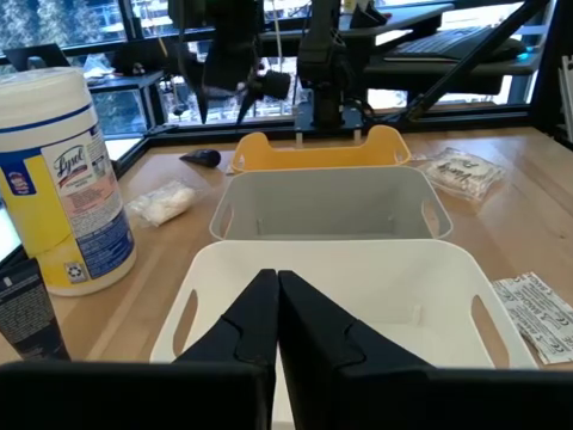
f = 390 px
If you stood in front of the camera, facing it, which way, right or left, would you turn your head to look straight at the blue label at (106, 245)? Right
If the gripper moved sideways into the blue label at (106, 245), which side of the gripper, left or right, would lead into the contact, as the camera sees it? Left
